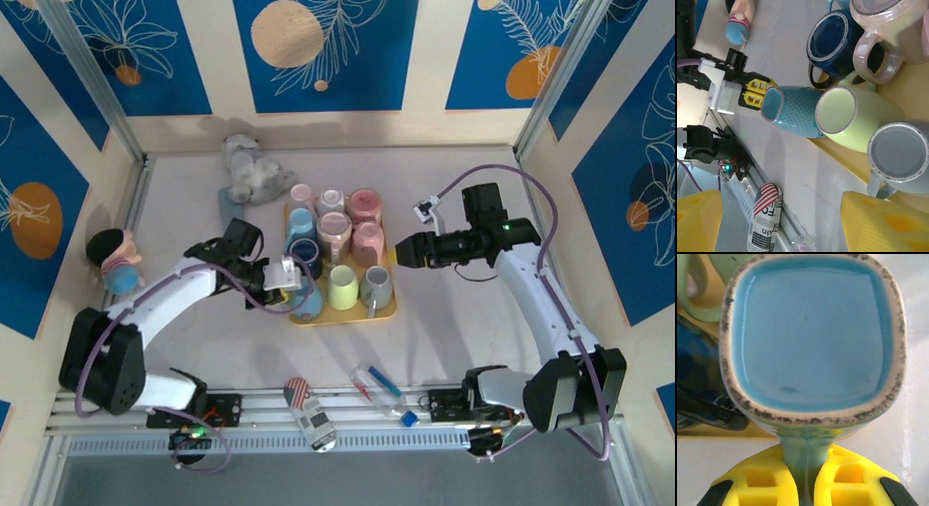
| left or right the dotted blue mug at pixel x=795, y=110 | right |
